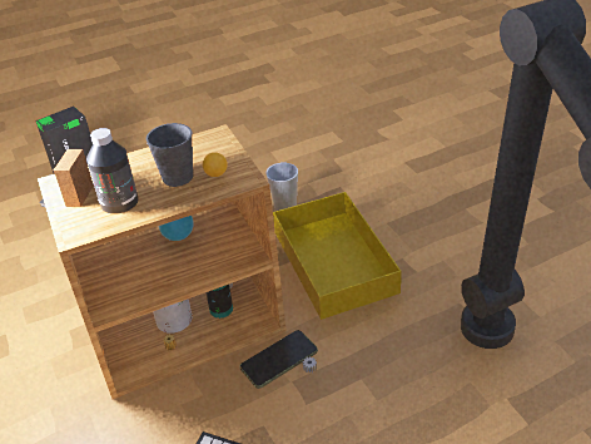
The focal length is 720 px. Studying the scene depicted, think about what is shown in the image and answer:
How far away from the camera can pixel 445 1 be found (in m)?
2.643

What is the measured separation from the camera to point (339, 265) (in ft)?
5.259

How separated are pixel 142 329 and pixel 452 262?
676 mm

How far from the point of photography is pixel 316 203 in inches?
66.50

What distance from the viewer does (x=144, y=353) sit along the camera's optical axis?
1442mm

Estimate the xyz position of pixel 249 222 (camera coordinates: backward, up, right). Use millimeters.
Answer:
(-1418, -1, -89)

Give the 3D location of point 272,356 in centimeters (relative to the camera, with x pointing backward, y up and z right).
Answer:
(-141.5, -26.0, -4.4)

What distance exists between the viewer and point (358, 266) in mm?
1596

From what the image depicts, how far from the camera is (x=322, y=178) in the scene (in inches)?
73.08

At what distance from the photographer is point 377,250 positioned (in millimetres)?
1587

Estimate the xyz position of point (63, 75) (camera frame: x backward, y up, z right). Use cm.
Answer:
(-238.4, 48.0, -76.3)

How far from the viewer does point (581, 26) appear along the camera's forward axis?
97.3cm

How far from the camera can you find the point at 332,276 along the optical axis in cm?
157.8
